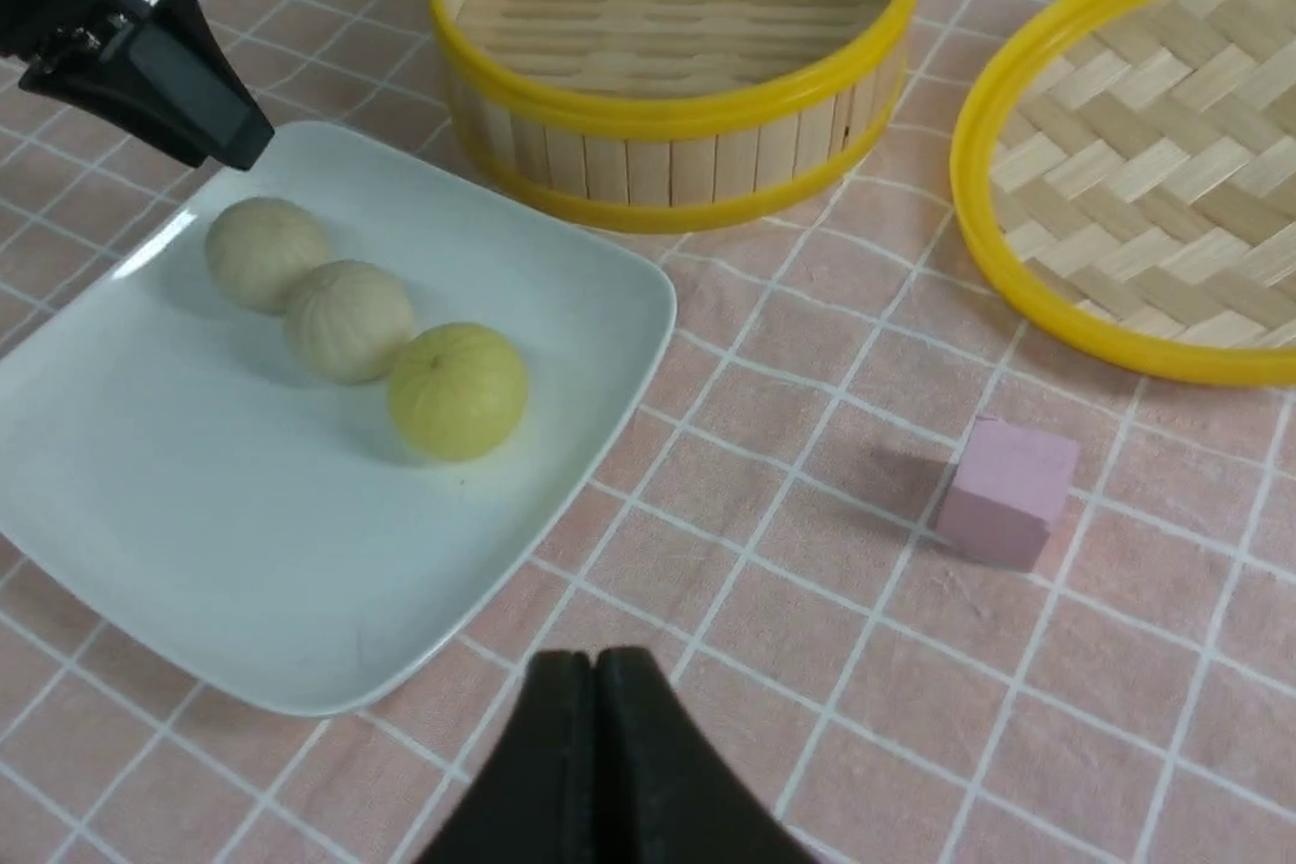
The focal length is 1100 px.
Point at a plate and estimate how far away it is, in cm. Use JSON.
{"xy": [231, 537], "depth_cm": 42.2}
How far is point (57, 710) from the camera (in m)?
0.391
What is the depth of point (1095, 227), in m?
0.458
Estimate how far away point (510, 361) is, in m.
0.415
